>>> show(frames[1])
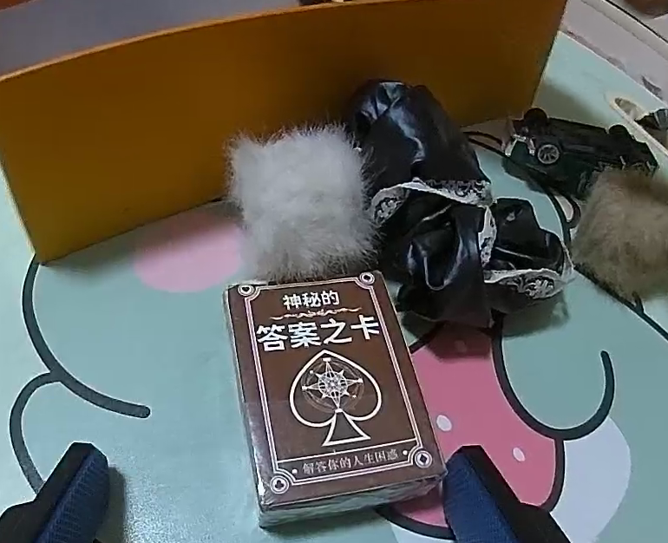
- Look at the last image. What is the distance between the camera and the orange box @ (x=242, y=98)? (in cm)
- I'd say 16.2 centimeters.
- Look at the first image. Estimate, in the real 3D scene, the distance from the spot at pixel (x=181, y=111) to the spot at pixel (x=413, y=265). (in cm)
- They're about 8.2 centimeters apart.
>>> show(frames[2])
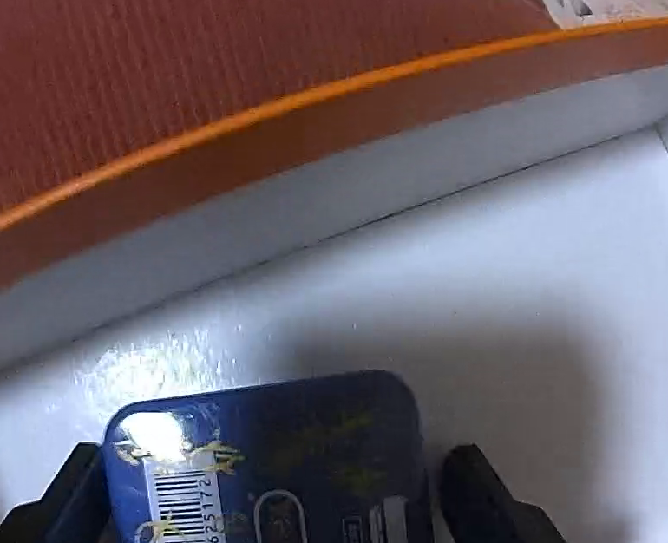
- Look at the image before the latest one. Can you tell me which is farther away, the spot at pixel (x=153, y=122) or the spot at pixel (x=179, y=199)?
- The spot at pixel (x=179, y=199) sits farther back.
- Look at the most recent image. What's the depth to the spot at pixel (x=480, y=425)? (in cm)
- Approximately 12.9 centimeters.
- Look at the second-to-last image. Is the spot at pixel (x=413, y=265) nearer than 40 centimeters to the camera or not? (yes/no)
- Yes.
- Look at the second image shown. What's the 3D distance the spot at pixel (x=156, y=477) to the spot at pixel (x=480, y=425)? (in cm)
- That's roughly 8.0 centimeters.
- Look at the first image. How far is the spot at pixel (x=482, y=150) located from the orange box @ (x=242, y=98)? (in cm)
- The distance is about 11.3 centimeters.
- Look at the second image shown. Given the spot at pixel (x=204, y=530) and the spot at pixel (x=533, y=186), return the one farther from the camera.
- The spot at pixel (x=533, y=186), by depth.
